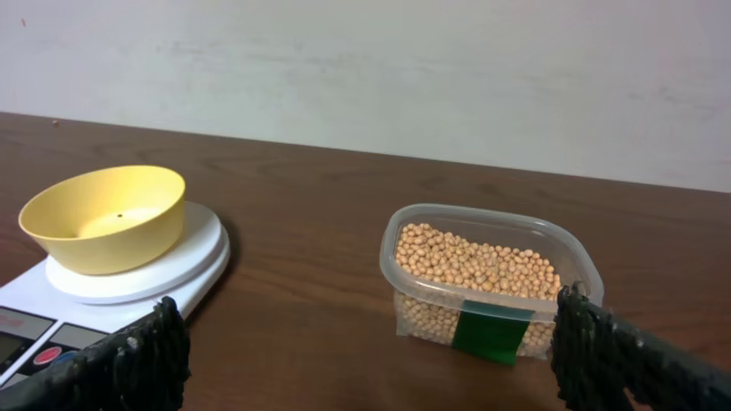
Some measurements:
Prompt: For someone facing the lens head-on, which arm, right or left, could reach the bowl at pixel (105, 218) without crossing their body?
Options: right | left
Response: right

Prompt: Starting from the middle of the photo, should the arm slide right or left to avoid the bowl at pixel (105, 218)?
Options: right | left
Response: right

